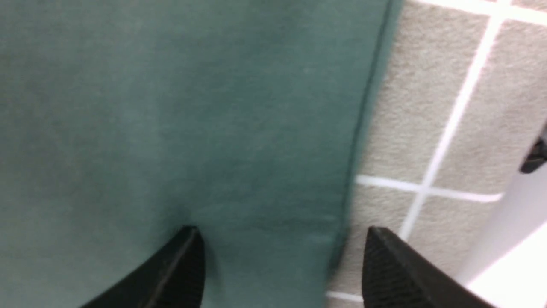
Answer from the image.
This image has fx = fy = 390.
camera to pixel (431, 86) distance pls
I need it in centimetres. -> 9.1cm
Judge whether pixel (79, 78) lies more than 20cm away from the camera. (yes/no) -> no
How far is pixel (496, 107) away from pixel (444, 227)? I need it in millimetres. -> 38mm
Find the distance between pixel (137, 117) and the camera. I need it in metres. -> 0.097m
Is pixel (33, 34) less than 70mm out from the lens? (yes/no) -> no
